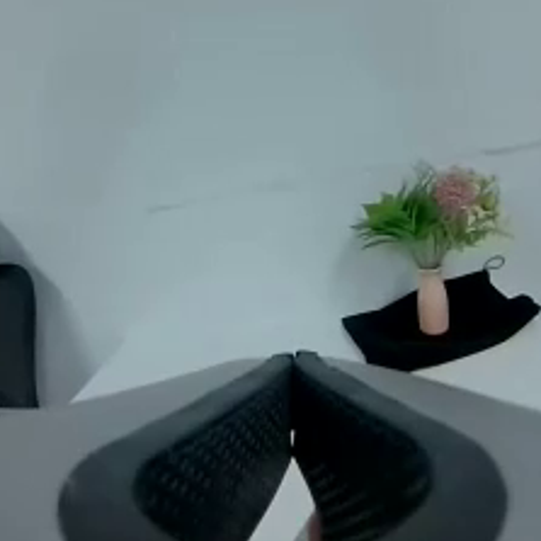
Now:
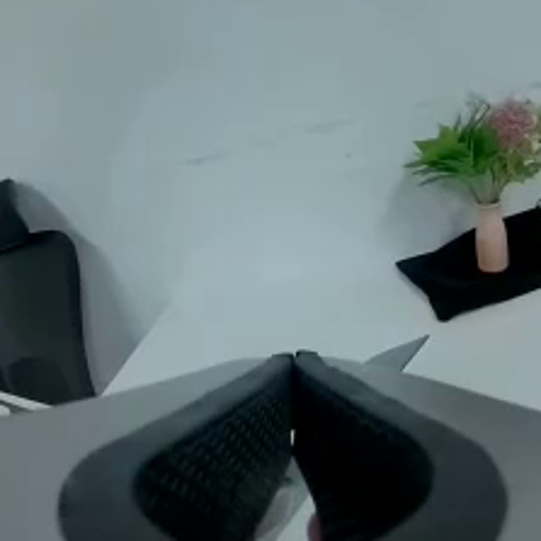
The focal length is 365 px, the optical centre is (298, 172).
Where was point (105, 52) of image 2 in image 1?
[75, 96]
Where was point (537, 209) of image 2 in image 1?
[482, 272]
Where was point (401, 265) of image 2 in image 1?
[346, 322]
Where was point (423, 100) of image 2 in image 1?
[373, 164]
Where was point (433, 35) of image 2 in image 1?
[386, 102]
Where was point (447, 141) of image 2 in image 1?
[390, 208]
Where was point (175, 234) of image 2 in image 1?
[130, 277]
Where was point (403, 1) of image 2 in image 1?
[360, 68]
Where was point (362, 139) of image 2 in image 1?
[313, 199]
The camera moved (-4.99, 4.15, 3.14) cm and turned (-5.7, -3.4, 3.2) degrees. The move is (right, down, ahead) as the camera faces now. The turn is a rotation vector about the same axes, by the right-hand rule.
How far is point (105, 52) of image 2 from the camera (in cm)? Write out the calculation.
In image 1: (75, 96)
Lens distortion: too large to triangulate
Estimated depth ≈ 70.2 cm
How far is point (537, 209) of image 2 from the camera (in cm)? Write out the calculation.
In image 1: (482, 272)
Lens distortion: too large to triangulate
Estimated depth ≈ 68.2 cm
